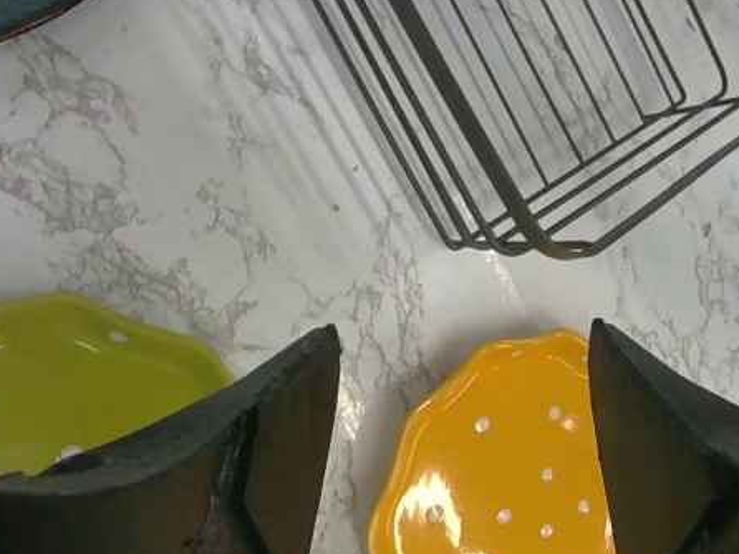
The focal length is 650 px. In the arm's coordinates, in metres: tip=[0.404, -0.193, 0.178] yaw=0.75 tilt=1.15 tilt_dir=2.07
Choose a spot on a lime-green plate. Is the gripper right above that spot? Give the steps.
Lime-green plate: at (40, 380)
Going straight down, the gripper lands at: (287, 367)
Gap right in the image ≈ -0.093 m
Gap up in the image ≈ -0.008 m
Image right, in the arm's axes = (cos(yaw), sin(yaw)) = (cos(0.75), sin(0.75)) = (0.732, 0.682)
Image up, in the arm's axes = (-sin(yaw), cos(yaw)) = (-0.682, 0.732)
Move = gap right × image right + gap up × image up = -0.093 × (0.732, 0.682) + (-0.008) × (-0.682, 0.732) = (-0.063, -0.069) m
Goal = tip + move = (0.404, -0.193) + (-0.063, -0.069) = (0.341, -0.262) m
Distance to move = √((-0.063)² + (-0.069)²) = 0.093 m
Lined up (within 0.02 m)? 0.093 ≥ 0.02, so no
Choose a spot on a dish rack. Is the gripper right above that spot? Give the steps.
Dish rack: at (552, 70)
Going straight down, the gripper lands at: (287, 367)
Gap right in the image ≈ 0.149 m
Gap up in the image ≈ 0.181 m
Image right, in the arm's axes = (cos(yaw), sin(yaw)) = (cos(0.75), sin(0.75)) = (0.732, 0.682)
Image up, in the arm's axes = (-sin(yaw), cos(yaw)) = (-0.682, 0.732)
Move = gap right × image right + gap up × image up = 0.149 × (0.732, 0.682) + 0.181 × (-0.682, 0.732) = (-0.014, 0.234) m
Goal = tip + move = (0.404, -0.193) + (-0.014, 0.234) = (0.390, 0.041) m
Distance to move = √((-0.014)² + 0.234²) = 0.234 m
Lined up (within 0.02 m)? 0.234 ≥ 0.02, so no
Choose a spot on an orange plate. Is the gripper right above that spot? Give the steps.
Orange plate: at (489, 526)
Going straight down, the gripper lands at: (287, 367)
Gap right in the image ≈ 0.103 m
Gap up in the image ≈ -0.077 m
Image right, in the arm's axes = (cos(yaw), sin(yaw)) = (cos(0.75), sin(0.75)) = (0.732, 0.682)
Image up, in the arm's axes = (-sin(yaw), cos(yaw)) = (-0.682, 0.732)
Move = gap right × image right + gap up × image up = 0.103 × (0.732, 0.682) + (-0.077) × (-0.682, 0.732) = (0.128, 0.014) m
Goal = tip + move = (0.404, -0.193) + (0.128, 0.014) = (0.532, -0.179) m
Distance to move = √(0.128² + 0.014²) = 0.129 m
Lined up (within 0.02 m)? 0.129 ≥ 0.02, so no
